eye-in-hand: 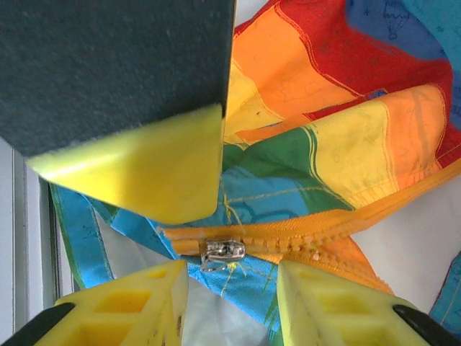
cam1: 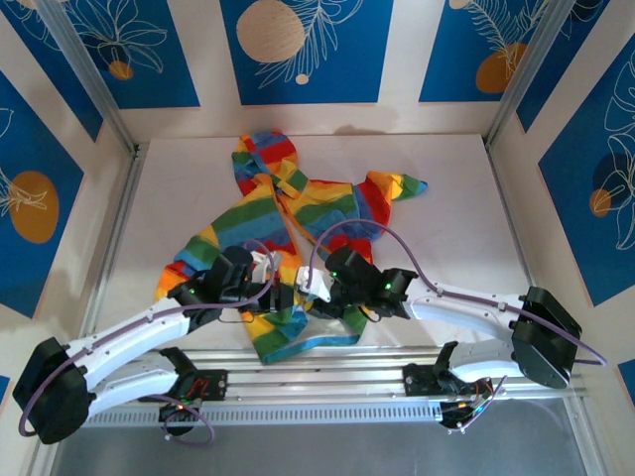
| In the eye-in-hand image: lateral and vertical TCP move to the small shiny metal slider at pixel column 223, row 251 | left 3 mm / up 4 mm |
